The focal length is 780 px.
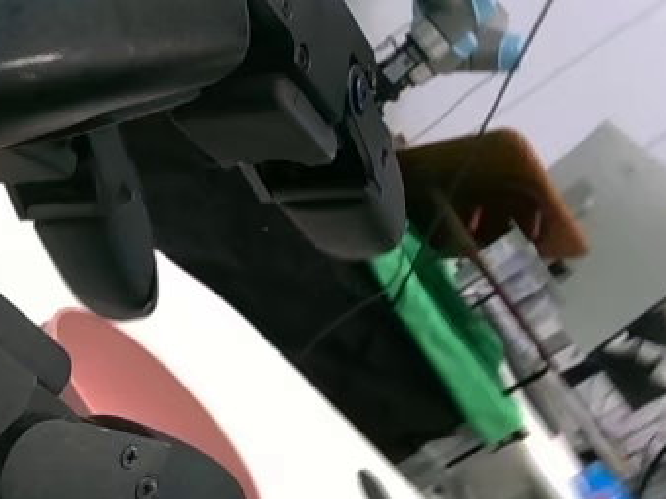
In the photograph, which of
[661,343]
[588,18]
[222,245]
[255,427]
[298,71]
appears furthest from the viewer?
[661,343]

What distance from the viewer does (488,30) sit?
1.443 m

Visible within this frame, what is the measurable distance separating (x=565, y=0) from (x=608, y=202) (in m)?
0.878

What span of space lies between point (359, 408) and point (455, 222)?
0.313m

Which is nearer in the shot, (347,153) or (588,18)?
(347,153)

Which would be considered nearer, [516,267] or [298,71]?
[298,71]

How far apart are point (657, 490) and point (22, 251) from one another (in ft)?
9.547

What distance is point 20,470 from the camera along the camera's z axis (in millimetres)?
99

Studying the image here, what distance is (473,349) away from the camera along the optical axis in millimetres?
1145

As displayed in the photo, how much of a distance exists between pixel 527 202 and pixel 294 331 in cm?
43.7

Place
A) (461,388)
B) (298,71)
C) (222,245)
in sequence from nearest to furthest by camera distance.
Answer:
(298,71) → (222,245) → (461,388)

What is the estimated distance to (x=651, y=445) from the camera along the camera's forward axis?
2.970 meters

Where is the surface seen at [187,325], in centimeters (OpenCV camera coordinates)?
(-10.9, 5.7, 57.1)

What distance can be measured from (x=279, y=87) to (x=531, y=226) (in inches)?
44.54

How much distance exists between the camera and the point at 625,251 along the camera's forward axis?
153.3 centimetres

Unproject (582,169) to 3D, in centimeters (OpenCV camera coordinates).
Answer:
(54.3, -17.5, 175.9)

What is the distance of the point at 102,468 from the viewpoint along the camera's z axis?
11.2 cm

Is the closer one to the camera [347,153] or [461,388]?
[347,153]

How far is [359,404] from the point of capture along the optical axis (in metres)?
1.073

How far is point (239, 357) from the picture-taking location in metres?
0.627

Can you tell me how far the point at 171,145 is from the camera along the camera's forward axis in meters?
0.799

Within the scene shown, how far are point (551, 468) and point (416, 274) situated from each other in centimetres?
56.2

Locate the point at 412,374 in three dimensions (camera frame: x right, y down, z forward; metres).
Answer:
(0.107, 0.173, 1.080)
